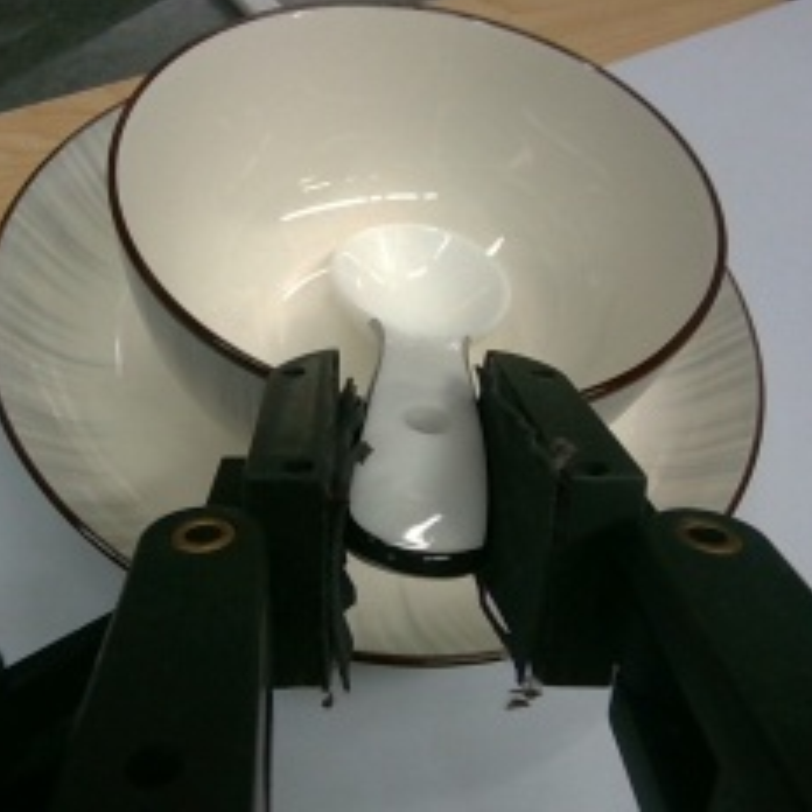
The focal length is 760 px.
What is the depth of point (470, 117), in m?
0.179
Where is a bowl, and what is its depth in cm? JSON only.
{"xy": [348, 120], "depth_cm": 17.8}
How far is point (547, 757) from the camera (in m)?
0.153
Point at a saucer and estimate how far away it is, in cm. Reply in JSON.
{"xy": [120, 435], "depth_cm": 16.6}
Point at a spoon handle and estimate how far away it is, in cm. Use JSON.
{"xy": [418, 484], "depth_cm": 9.5}
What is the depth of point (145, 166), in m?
0.144
